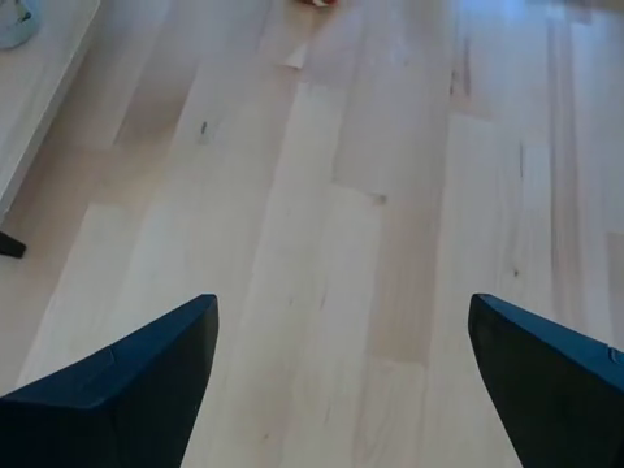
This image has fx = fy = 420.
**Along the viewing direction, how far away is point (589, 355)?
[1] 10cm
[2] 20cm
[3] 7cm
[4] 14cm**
3

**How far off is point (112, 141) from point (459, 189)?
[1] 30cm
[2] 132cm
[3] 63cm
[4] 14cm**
1

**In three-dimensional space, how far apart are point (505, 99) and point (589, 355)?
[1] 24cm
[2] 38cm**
2

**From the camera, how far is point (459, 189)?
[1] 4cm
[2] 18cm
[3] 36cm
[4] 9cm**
3

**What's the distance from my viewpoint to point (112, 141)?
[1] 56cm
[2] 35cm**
2

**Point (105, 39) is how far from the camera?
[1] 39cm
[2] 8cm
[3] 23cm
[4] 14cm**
1

